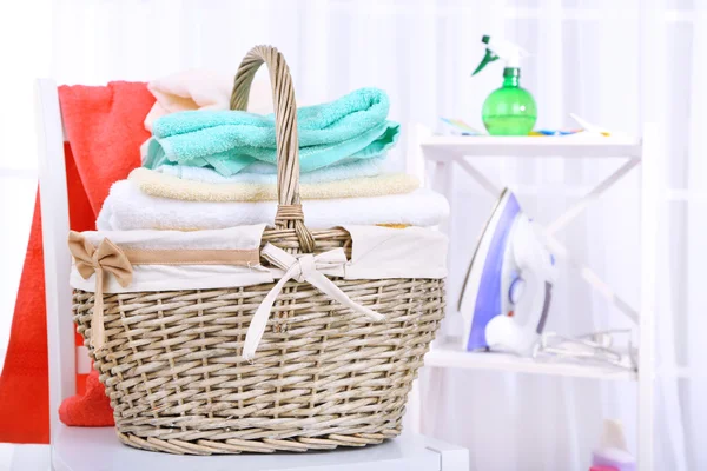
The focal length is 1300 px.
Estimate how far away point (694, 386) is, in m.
2.414
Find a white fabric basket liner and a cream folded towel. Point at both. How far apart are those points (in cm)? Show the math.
White fabric basket liner: pixel (363, 259), depth: about 134.1 cm
Cream folded towel: pixel (240, 212), depth: about 136.8 cm
Offset across the image: about 13.8 cm
Depth offset = 136.8 - 134.1 = 2.7 cm
Distance = sqrt(offset across the image^2 + depth offset^2) = sqrt(13.8^2 + 2.7^2) = 14.1 cm
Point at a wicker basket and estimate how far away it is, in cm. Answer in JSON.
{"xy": [293, 357], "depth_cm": 133.7}
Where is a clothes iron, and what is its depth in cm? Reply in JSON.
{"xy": [507, 284], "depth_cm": 218.7}
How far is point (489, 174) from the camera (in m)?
2.504
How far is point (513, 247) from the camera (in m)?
2.160
